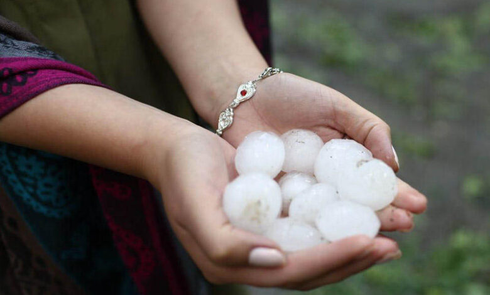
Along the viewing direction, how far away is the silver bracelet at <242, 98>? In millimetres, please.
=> About 571 mm
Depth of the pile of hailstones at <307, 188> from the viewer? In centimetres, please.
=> About 51.8 cm
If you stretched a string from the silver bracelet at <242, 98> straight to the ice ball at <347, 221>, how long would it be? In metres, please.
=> About 0.139 m
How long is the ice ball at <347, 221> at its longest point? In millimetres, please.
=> About 38 mm
